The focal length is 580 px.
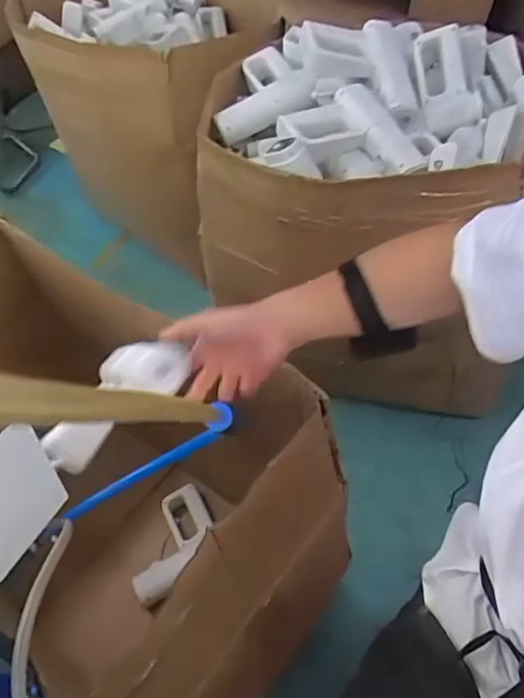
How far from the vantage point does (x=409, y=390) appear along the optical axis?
1.39m

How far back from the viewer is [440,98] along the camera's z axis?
3.662 feet

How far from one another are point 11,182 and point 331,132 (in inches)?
54.34

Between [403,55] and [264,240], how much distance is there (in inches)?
21.99

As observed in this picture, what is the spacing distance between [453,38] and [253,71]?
39.7 centimetres

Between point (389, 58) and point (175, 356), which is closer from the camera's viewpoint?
point (175, 356)

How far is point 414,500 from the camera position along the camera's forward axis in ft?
3.64

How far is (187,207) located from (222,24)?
59.7 centimetres

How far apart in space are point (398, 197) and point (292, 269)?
9.25 inches

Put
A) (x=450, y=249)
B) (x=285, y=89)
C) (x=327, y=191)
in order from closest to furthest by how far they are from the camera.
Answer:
(x=450, y=249) < (x=327, y=191) < (x=285, y=89)

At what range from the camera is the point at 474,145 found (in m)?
1.03

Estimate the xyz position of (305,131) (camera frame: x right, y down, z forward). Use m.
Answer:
(0.070, -0.347, 0.939)

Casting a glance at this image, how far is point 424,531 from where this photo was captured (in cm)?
111.8

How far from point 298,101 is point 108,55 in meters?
0.40

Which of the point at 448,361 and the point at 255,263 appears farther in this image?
the point at 448,361

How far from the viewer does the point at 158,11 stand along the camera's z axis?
5.193 feet

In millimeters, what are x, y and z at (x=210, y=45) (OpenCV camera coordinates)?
(-103, -617, 1210)

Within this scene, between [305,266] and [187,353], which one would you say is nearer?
[187,353]

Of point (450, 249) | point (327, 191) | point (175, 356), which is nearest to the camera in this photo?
point (450, 249)

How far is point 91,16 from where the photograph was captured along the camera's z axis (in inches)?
58.25

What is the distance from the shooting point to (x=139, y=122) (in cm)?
133.2

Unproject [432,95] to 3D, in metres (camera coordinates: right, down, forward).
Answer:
(0.330, -0.487, 1.127)

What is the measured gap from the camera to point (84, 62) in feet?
4.05
